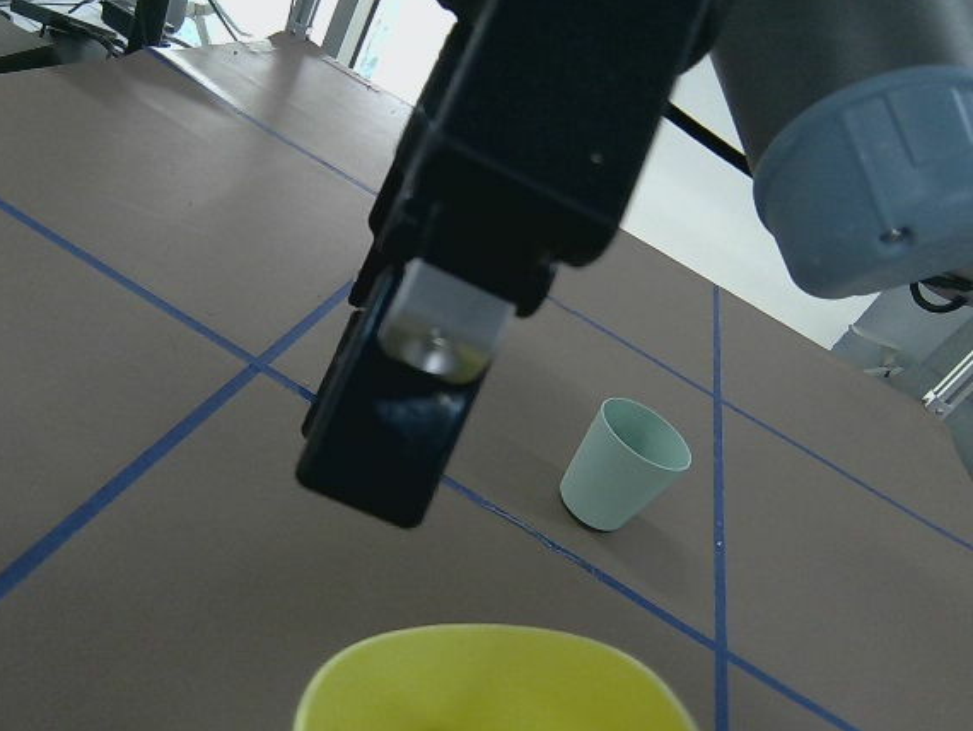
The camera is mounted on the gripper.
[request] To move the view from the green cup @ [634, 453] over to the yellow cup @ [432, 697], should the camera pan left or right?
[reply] left
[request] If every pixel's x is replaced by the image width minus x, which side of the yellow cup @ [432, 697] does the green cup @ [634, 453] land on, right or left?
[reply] left
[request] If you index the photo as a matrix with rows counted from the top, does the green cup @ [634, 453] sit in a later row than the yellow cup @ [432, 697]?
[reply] no
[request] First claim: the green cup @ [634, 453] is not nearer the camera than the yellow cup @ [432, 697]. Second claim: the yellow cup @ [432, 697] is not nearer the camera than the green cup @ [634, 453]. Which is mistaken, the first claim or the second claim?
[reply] the second claim
